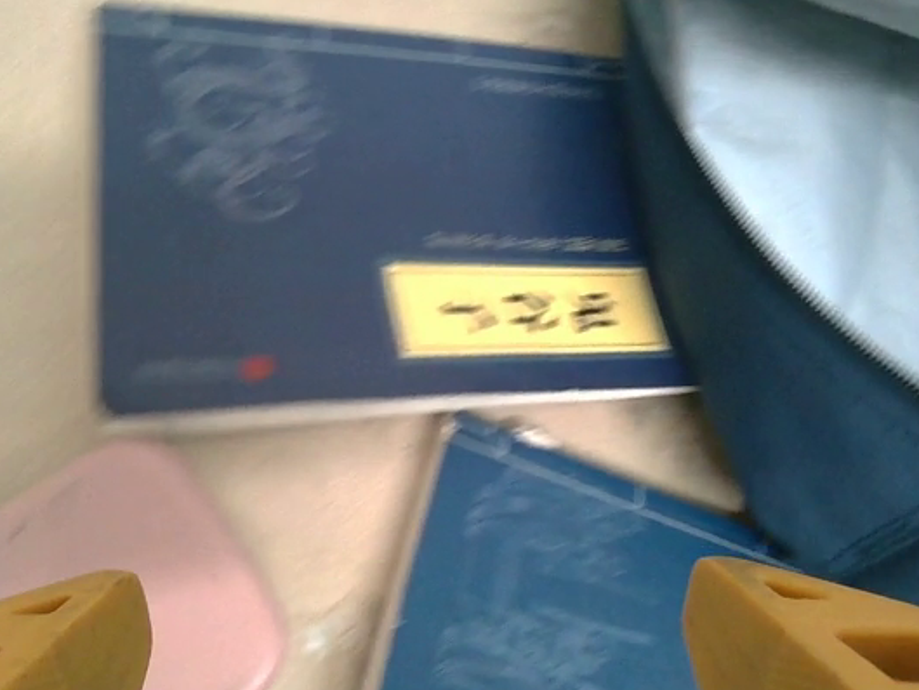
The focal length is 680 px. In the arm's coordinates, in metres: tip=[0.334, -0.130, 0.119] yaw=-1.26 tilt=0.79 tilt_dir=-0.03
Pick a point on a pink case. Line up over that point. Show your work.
Pink case: pixel (165, 546)
Where the gripper would land: (292, 567)
Error right in the picture ≈ -0.033 m
Error up in the picture ≈ 0.005 m
Picture right, in the arm's axes = (cos(yaw), sin(yaw)) = (cos(-1.26), sin(-1.26)) = (0.306, -0.952)
Picture up, in the arm's axes = (-sin(yaw), cos(yaw)) = (0.952, 0.306)
Move = error right * picture right + error up * picture up = -0.033 * (0.306, -0.952) + 0.005 * (0.952, 0.306) = (-0.005, 0.033) m
New position = tip + move = (0.334, -0.130) + (-0.005, 0.033) = (0.329, -0.097) m
Distance to move = sqrt((-0.005)^2 + 0.033^2) = 0.033 m
Lined up before moving (within 0.02 m)? 0.033 >= 0.02, so no
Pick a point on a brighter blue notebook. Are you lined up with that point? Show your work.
Brighter blue notebook: pixel (551, 630)
Where the gripper would land: (292, 567)
Error right in the picture ≈ 0.073 m
Error up in the picture ≈ -0.018 m
Picture right, in the arm's axes = (cos(yaw), sin(yaw)) = (cos(-1.26), sin(-1.26)) = (0.306, -0.952)
Picture up, in the arm's axes = (-sin(yaw), cos(yaw)) = (0.952, 0.306)
Move = error right * picture right + error up * picture up = 0.073 * (0.306, -0.952) + (-0.018) * (0.952, 0.306) = (0.005, -0.075) m
New position = tip + move = (0.334, -0.130) + (0.005, -0.075) = (0.339, -0.205) m
Distance to move = sqrt(0.005^2 + (-0.075)^2) = 0.075 m
Lined up (within 0.02 m)? 0.075 >= 0.02, so no
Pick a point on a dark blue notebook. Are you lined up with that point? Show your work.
Dark blue notebook: pixel (360, 230)
Where the gripper would land: (292, 567)
Error right in the picture ≈ 0.012 m
Error up in the picture ≈ 0.094 m
Picture right, in the arm's axes = (cos(yaw), sin(yaw)) = (cos(-1.26), sin(-1.26)) = (0.306, -0.952)
Picture up, in the arm's axes = (-sin(yaw), cos(yaw)) = (0.952, 0.306)
Move = error right * picture right + error up * picture up = 0.012 * (0.306, -0.952) + 0.094 * (0.952, 0.306) = (0.093, 0.017) m
New position = tip + move = (0.334, -0.130) + (0.093, 0.017) = (0.427, -0.113) m
Distance to move = sqrt(0.093^2 + 0.017^2) = 0.095 m
Lined up (within 0.02 m)? 0.095 >= 0.02, so no
